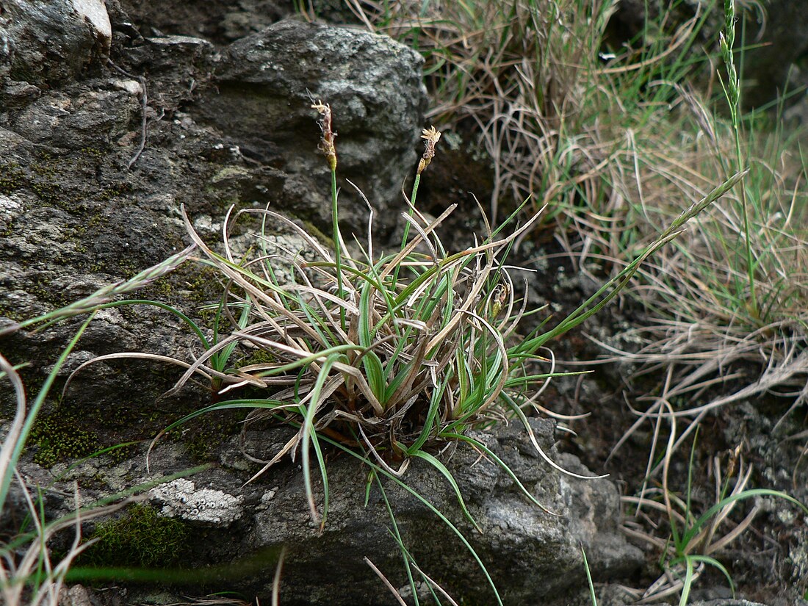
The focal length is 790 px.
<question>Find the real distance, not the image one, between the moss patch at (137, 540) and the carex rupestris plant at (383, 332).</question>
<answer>Roughly 8.4 centimetres.</answer>
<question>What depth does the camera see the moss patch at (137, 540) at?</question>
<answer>Roughly 20.0 centimetres.</answer>
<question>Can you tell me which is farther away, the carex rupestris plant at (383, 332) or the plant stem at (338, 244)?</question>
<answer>The carex rupestris plant.</answer>
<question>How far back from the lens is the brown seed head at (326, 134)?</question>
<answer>Roughly 18.0 centimetres.</answer>
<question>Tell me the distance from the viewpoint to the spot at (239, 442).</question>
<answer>Roughly 21.9 centimetres.</answer>
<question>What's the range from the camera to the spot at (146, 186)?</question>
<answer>Roughly 24.5 centimetres.</answer>
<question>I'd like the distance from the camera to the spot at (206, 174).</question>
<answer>Roughly 26.0 centimetres.</answer>
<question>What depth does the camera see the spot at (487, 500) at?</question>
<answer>Roughly 23.2 centimetres.</answer>
